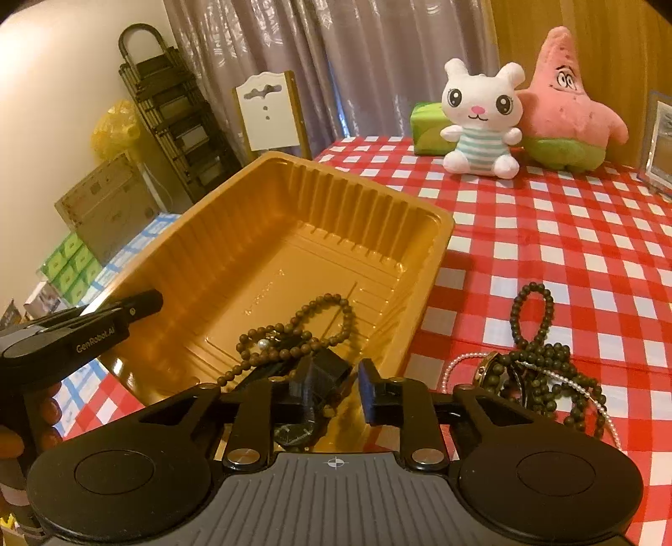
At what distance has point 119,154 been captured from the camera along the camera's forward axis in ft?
3.726

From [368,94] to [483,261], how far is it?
4.473 ft

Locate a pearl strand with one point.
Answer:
(458,359)

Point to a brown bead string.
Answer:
[293, 331]

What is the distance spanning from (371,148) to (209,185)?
1.744m

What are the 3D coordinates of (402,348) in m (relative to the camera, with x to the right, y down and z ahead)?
(0.041, 0.036, 0.191)

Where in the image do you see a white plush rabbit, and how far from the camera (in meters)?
[480, 126], 0.364 meters

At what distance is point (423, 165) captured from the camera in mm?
477

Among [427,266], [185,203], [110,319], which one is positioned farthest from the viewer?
[185,203]

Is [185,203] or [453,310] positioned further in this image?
[185,203]

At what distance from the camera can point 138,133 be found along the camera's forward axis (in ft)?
4.438

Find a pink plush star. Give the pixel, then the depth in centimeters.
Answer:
(567, 105), 30.2 centimeters

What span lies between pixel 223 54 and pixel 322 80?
727 millimetres

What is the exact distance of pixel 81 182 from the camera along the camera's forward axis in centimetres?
100.9

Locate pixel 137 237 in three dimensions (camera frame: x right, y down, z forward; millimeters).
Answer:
(-947, -253, 1273)

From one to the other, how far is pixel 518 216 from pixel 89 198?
1548 mm

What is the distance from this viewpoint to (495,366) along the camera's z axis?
186 millimetres

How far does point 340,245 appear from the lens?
1.080 feet

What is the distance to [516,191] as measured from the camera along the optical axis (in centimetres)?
37.4

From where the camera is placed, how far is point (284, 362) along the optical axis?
21.8cm

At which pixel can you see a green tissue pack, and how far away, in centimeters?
[425, 126], 45.5 centimeters

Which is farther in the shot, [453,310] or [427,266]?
[453,310]
